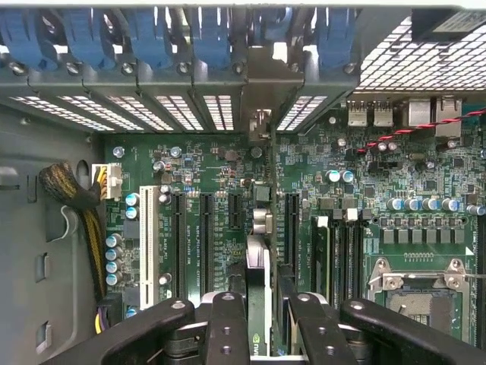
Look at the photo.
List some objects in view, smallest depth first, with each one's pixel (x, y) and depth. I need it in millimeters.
black yellow cable bundle: [58, 180], 149 mm
white expansion slot: [149, 201], 204 mm
black expansion slot: [235, 200], 208 mm
black expansion slot: [206, 200], 208 mm
blue silver capacitor: [131, 200], 209 mm
blue silver capacitor: [112, 279], 209 mm
blue silver capacitor: [112, 267], 210 mm
blue silver capacitor: [131, 213], 210 mm
blue silver capacitor: [114, 253], 210 mm
blue silver capacitor: [131, 312], 210 mm
blue silver capacitor: [427, 204], 210 mm
blue silver capacitor: [115, 239], 211 mm
blue silver capacitor: [449, 204], 211 mm
black expansion slot: [178, 201], 211 mm
blue silver capacitor: [392, 204], 211 mm
black expansion slot: [291, 200], 212 mm
blue silver capacitor: [345, 176], 213 mm
blue silver capacitor: [473, 210], 216 mm
green motherboard: [392, 226], 219 mm

